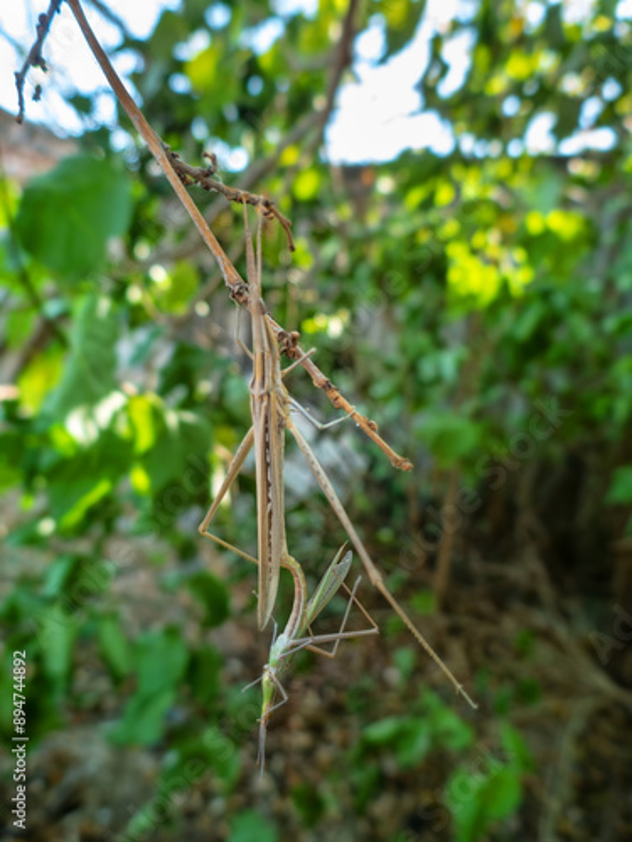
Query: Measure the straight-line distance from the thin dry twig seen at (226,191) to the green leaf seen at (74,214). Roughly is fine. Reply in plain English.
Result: distance from the thin dry twig seen at (226,191) to the green leaf seen at (74,214) is roughly 19 cm
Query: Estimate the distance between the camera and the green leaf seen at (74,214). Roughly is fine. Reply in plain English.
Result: The camera is separated from the green leaf seen at (74,214) by 37 cm.
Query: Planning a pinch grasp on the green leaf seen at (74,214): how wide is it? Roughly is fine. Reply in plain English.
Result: The true width of the green leaf seen at (74,214) is 5 cm.
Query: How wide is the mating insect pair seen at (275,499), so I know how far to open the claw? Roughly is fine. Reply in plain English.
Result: For the mating insect pair seen at (275,499), the width is 3 cm.
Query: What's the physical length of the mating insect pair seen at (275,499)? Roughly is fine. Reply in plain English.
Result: The span of the mating insect pair seen at (275,499) along its longest direction is 11 cm.
